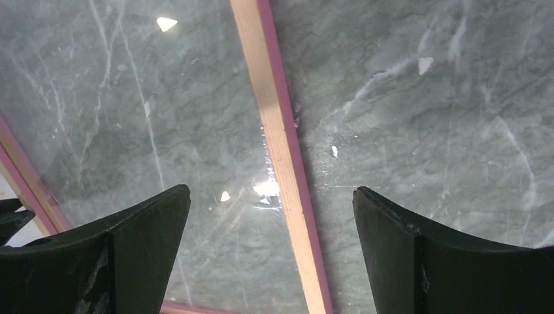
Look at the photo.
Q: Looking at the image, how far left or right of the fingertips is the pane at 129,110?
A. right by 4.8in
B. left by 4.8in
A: B. left by 4.8in
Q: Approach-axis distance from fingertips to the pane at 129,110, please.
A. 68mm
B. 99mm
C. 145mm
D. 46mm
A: B. 99mm
